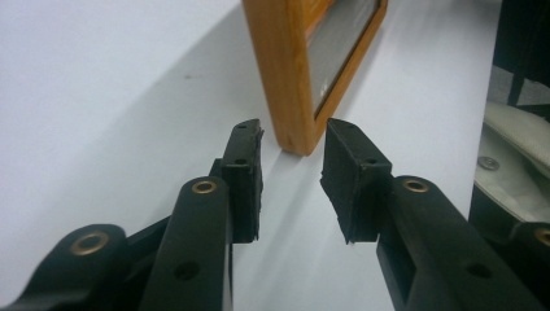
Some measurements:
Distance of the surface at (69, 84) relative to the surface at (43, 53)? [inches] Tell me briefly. About 1.1 in apart.
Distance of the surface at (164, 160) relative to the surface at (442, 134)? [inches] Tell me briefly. About 7.9 in, straight-line.
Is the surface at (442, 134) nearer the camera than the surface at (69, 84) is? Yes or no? No.
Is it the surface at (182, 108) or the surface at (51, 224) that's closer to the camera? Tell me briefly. The surface at (51, 224), it seems.
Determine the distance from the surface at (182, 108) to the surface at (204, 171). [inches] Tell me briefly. About 1.8 in, straight-line.
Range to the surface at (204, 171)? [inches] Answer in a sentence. The camera is 6.3 in from the surface at (204, 171).
